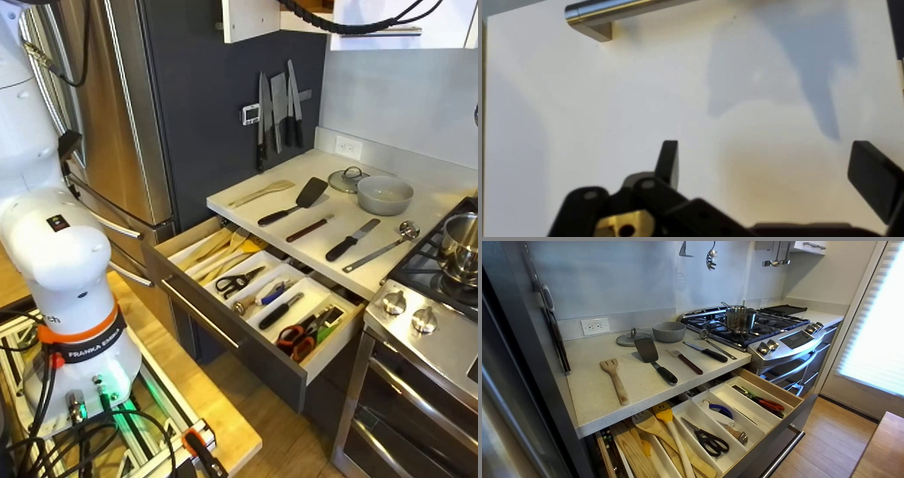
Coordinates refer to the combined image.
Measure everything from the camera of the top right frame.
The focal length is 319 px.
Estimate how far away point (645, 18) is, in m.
0.230
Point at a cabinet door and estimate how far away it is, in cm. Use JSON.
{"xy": [656, 93], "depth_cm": 22.2}
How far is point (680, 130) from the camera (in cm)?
21.4
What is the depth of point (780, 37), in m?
0.202
